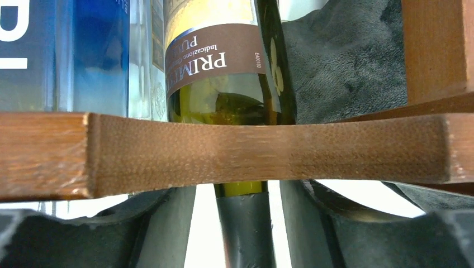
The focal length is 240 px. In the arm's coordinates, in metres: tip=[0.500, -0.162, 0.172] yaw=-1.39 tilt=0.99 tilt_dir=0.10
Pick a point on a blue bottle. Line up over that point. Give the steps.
Blue bottle: at (65, 36)
Spot straight below the gripper: (237, 164)
Error right in the picture ≈ -0.079 m
Error up in the picture ≈ 0.055 m
Picture right, in the arm's axes = (cos(yaw), sin(yaw)) = (cos(-1.39), sin(-1.39)) = (0.180, -0.984)
Picture up, in the arm's axes = (-sin(yaw), cos(yaw)) = (0.984, 0.180)
Move = error right × picture right + error up × picture up = -0.079 × (0.180, -0.984) + 0.055 × (0.984, 0.180) = (0.040, 0.088) m
New position = tip + move = (0.500, -0.162) + (0.040, 0.088) = (0.540, -0.074) m
Length of the move = √(0.040² + 0.088²) = 0.097 m
Lined up before moving (within 0.02 m)? 0.097 ≥ 0.02, so no
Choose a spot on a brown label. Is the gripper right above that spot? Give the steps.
Brown label: at (219, 50)
Spot straight below the gripper: (237, 164)
Error right in the picture ≈ -0.014 m
Error up in the picture ≈ 0.049 m
Picture right, in the arm's axes = (cos(yaw), sin(yaw)) = (cos(-1.39), sin(-1.39)) = (0.180, -0.984)
Picture up, in the arm's axes = (-sin(yaw), cos(yaw)) = (0.984, 0.180)
Move = error right × picture right + error up × picture up = -0.014 × (0.180, -0.984) + 0.049 × (0.984, 0.180) = (0.046, 0.023) m
New position = tip + move = (0.500, -0.162) + (0.046, 0.023) = (0.546, -0.139) m
Length of the move = √(0.046² + 0.023²) = 0.051 m
Lined up (within 0.02 m)? 0.051 ≥ 0.02, so no
